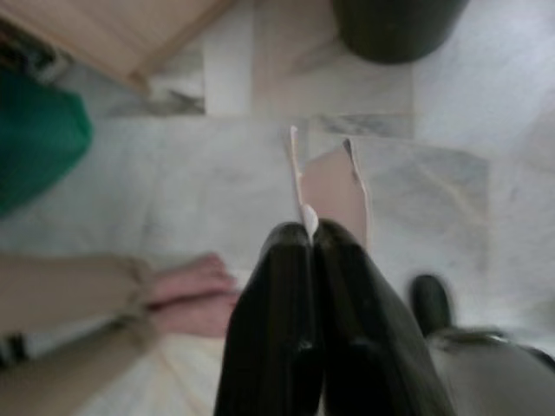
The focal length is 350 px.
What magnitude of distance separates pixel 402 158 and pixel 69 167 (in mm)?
794

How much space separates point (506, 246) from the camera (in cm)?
60.3

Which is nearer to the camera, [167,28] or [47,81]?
[167,28]

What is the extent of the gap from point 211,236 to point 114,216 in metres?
0.267

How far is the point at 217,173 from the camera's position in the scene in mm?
780

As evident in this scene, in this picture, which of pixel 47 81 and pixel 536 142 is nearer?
pixel 536 142

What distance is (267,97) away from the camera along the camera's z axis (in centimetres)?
75.6

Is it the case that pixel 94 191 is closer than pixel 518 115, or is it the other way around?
pixel 518 115

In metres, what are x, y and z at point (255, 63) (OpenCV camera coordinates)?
(-0.052, -0.312, 0.775)

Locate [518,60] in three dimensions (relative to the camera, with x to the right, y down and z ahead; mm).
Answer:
(429, -261, 630)

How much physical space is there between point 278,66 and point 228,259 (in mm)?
428

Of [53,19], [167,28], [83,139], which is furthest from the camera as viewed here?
[83,139]

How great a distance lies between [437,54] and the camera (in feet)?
2.190

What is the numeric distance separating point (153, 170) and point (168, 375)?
1.521 ft

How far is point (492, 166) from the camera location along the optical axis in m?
0.622

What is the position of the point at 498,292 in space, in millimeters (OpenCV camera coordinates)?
(375, 149, 599)

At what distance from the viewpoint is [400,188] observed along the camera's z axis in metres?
0.658

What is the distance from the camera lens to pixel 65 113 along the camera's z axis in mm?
850

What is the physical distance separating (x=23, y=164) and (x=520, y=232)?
3.389 ft

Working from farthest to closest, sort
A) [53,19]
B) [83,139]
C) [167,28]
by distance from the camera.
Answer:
[83,139], [167,28], [53,19]

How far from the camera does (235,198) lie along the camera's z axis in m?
0.759

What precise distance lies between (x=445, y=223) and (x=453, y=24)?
346 mm

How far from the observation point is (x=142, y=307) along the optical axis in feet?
2.207
